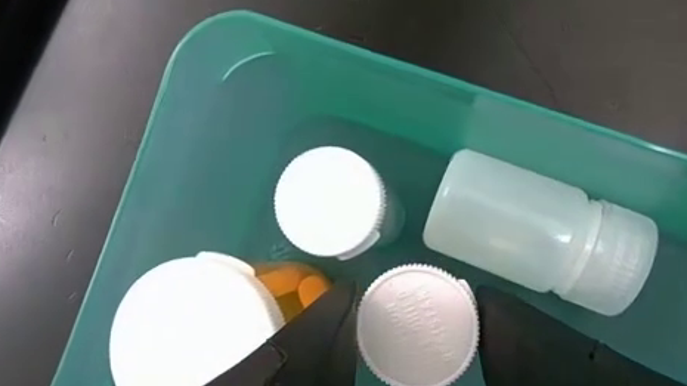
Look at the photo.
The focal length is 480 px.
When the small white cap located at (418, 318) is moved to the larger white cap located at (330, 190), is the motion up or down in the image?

up

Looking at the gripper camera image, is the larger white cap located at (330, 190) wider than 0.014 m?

yes

